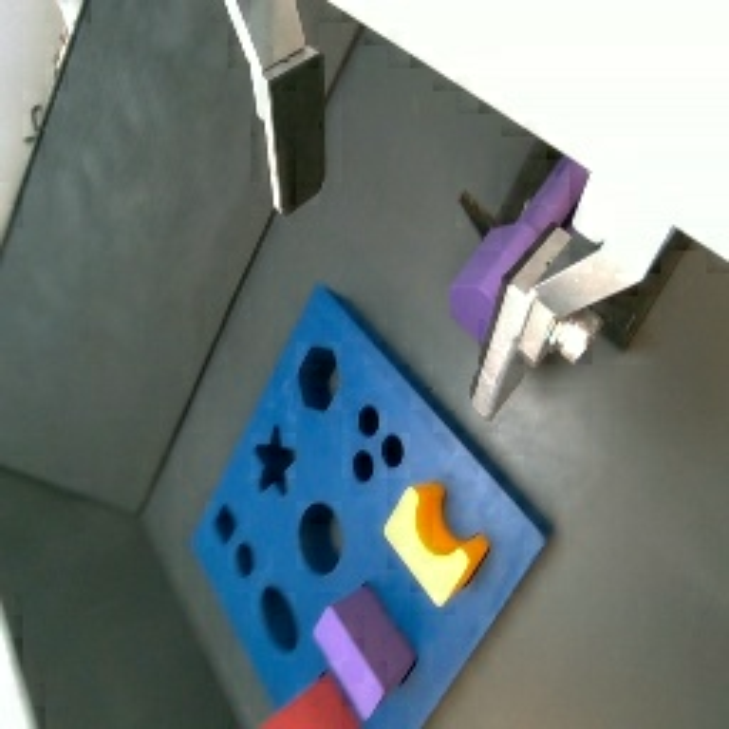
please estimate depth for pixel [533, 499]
about 13 inches
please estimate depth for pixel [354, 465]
about 14 inches
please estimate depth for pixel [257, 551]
about 15 inches
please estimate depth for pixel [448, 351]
about 15 inches
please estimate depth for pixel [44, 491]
about 20 inches
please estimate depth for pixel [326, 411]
about 14 inches
